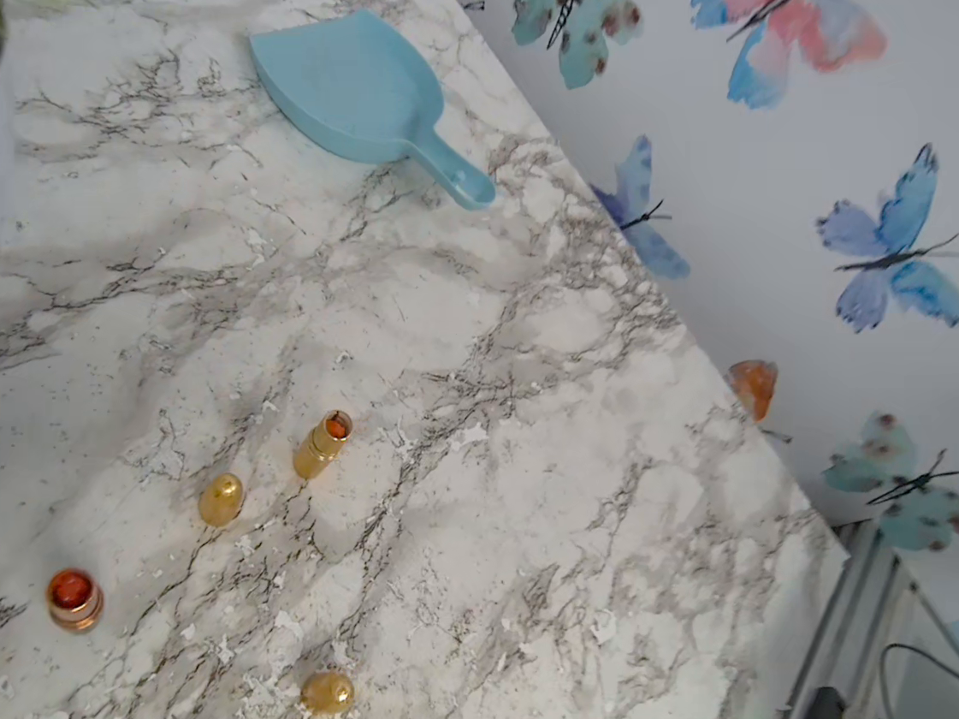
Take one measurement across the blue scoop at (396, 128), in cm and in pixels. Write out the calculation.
Actual size ≈ 19.5 cm
Opposite edges: (295, 27), (476, 208)
Size in the image = √((476 - 295)² + (208 - 27)²) = 256 px
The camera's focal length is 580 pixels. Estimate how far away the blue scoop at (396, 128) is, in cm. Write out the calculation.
Depth = focal length · actual size / size in the image = 580 · 19.5 / 256 = 44.2 cm
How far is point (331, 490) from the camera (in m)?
0.341
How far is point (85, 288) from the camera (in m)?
0.313
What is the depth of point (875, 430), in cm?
55.7
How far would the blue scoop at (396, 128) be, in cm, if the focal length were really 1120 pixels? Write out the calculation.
Depth = focal length · actual size / size in the image = 1120 · 19.5 / 256 = 85.3 cm
